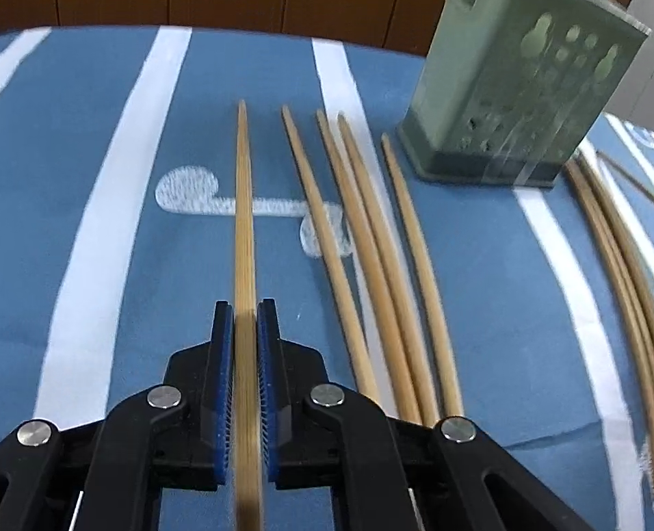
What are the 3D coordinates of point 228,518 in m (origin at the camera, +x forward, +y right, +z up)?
(0.126, -0.029, -0.090)

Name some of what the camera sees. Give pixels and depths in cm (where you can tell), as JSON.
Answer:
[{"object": "wooden chopstick", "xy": [244, 201]}, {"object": "green perforated utensil holder", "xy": [514, 85], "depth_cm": 20.2}]

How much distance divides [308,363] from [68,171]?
178 millimetres

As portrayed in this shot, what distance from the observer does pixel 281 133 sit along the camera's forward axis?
0.814 feet

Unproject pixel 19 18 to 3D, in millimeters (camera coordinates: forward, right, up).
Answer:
(932, -985, 799)

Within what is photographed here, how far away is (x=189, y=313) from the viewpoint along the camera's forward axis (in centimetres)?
16.7

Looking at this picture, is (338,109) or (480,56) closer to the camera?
(480,56)

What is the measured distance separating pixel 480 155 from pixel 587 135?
0.24m

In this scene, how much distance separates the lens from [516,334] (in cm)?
20.3

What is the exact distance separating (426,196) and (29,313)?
0.716 ft

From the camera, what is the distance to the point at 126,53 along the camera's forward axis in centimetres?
26.5

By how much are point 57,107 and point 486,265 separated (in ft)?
0.92

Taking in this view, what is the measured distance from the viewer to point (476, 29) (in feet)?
0.59

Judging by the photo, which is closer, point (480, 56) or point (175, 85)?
point (480, 56)

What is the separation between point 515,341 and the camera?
0.659ft

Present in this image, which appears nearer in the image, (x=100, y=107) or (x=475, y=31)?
(x=475, y=31)

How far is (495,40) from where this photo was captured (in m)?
0.18

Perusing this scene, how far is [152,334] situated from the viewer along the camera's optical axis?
15.7 centimetres
